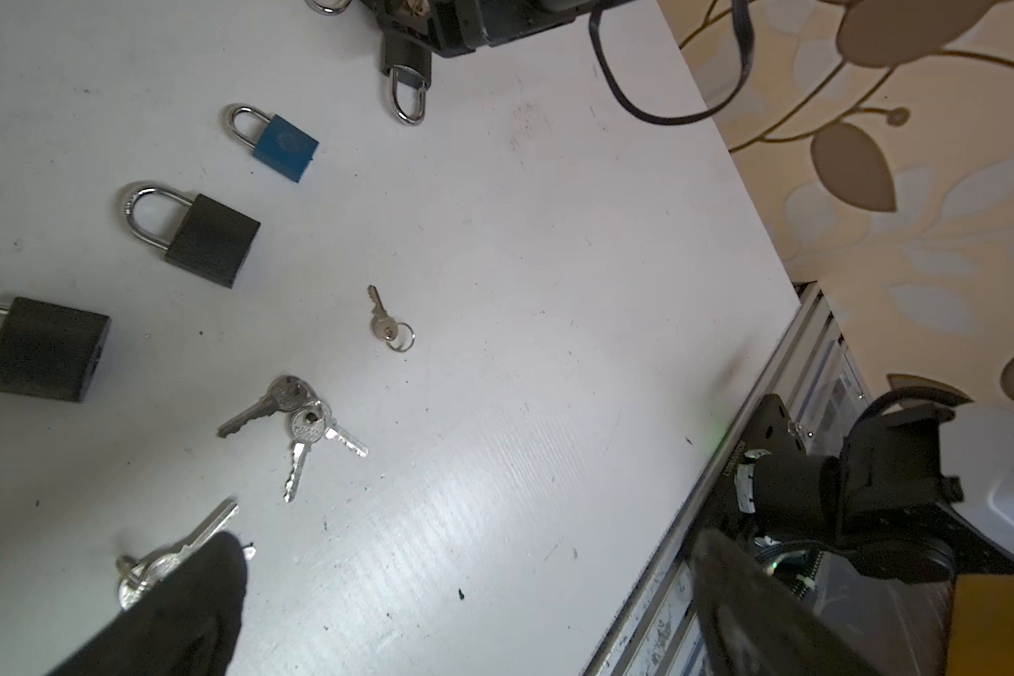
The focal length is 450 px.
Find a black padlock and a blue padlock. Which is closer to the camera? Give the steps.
Black padlock: pixel (403, 56), depth ≈ 27.8 cm
Blue padlock: pixel (283, 145), depth ≈ 22.6 cm
Depths: 22.6 < 27.8
Answer: blue padlock
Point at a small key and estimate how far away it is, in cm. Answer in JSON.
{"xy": [288, 394], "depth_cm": 20.9}
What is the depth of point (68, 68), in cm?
19.4
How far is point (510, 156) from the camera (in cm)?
32.2
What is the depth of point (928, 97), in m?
0.431
